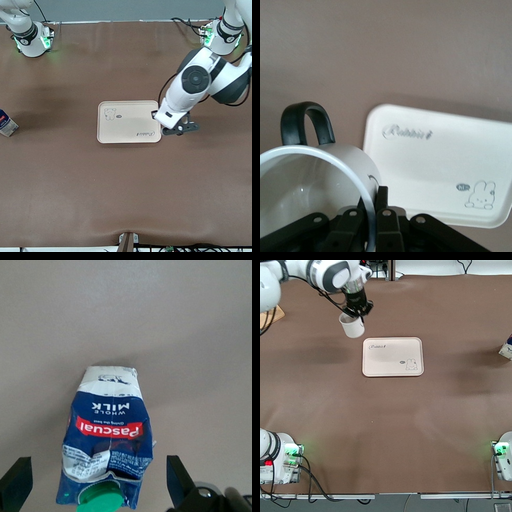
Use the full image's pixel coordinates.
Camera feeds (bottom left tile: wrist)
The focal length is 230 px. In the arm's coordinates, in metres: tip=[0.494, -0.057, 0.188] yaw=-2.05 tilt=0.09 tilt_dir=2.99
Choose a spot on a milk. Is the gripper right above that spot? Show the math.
Milk: pixel (107, 441)
Spot straight below the gripper: (99, 460)
Gap right in the image: about 0.006 m
Gap up in the image: about 0.010 m
Image right, in the arm's axes = (cos(yaw), sin(yaw)) = (cos(-2.05), sin(-2.05)) = (-0.461, -0.887)
Image up, in the arm's axes = (-sin(yaw), cos(yaw)) = (0.887, -0.461)
Move = gap right * image right + gap up * image up = 0.006 * (-0.461, -0.887) + 0.010 * (0.887, -0.461) = (0.006, -0.010) m
Target = tip + move = (0.494, -0.057) + (0.006, -0.010) = (0.500, -0.067) m
Length of the move = sqrt(0.006^2 + (-0.010)^2) = 0.012 m
Lined up (within 0.02 m)? 0.012 < 0.02, so yes
